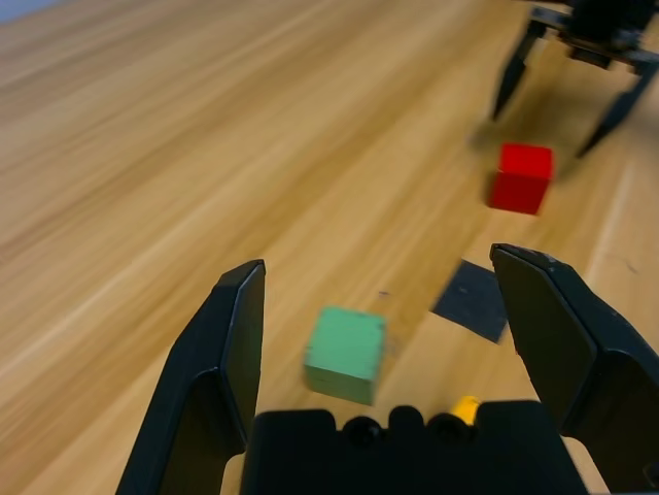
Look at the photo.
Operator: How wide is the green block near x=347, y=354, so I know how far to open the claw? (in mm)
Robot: The green block near x=347, y=354 is roughly 43 mm across.
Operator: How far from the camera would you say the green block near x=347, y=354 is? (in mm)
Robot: The distance from the camera to the green block near x=347, y=354 is 228 mm.
